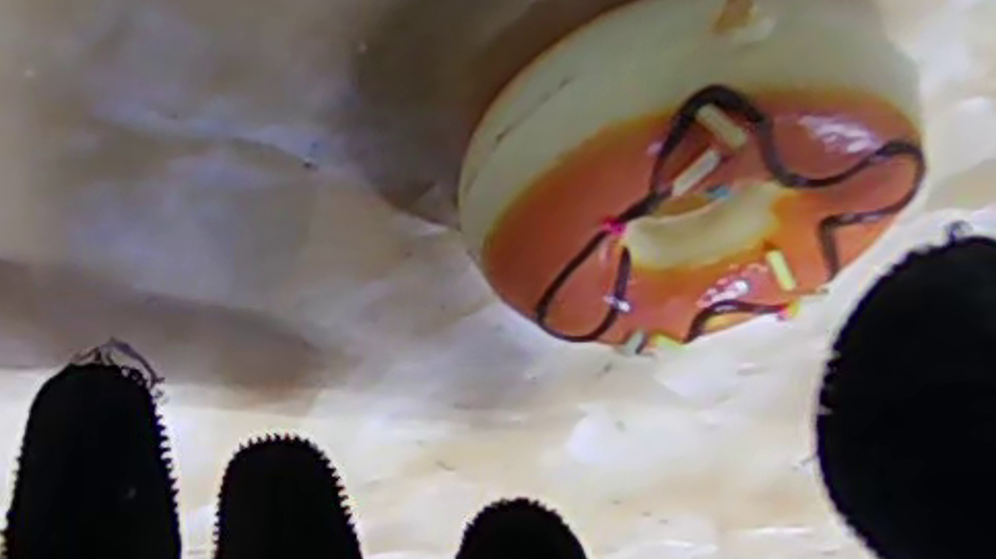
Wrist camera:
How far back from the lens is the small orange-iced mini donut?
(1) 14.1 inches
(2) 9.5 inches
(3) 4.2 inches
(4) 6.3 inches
3

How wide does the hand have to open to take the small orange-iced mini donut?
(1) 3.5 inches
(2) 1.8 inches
2

